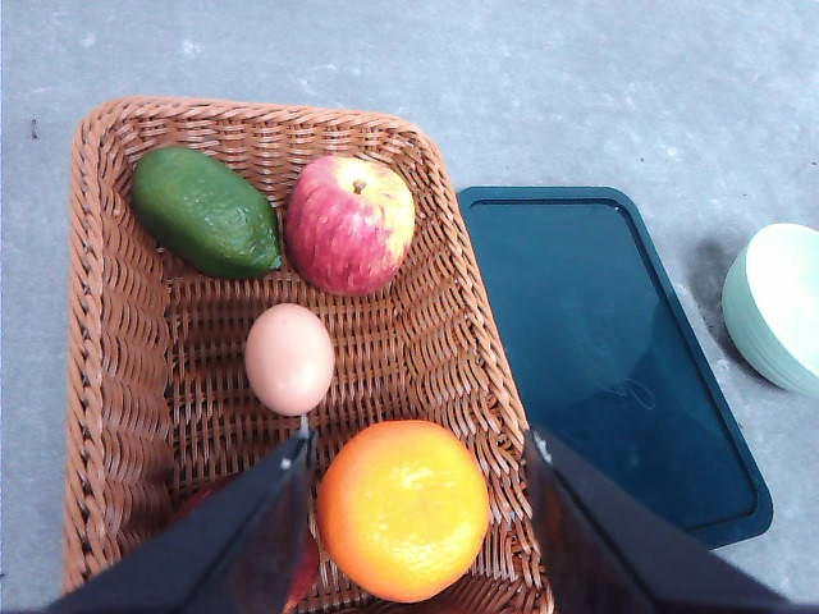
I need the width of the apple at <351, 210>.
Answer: roughly 6.7 cm
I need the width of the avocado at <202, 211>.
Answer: roughly 5.2 cm
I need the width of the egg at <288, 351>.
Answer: roughly 4.3 cm
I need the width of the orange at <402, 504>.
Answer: roughly 7.3 cm
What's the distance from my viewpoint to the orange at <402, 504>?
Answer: roughly 24.5 cm
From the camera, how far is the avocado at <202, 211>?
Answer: roughly 29.3 cm
